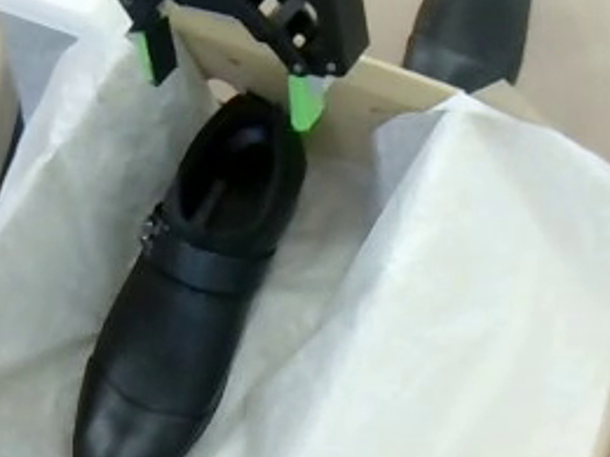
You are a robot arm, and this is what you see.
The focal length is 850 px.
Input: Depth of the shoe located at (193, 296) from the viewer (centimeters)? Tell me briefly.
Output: Looks like 48.3 cm.
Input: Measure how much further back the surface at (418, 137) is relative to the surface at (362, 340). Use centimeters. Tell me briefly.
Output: Something like 10.4 cm.
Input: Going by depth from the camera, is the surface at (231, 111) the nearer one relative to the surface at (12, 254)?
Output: No.
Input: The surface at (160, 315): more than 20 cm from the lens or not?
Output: Yes.
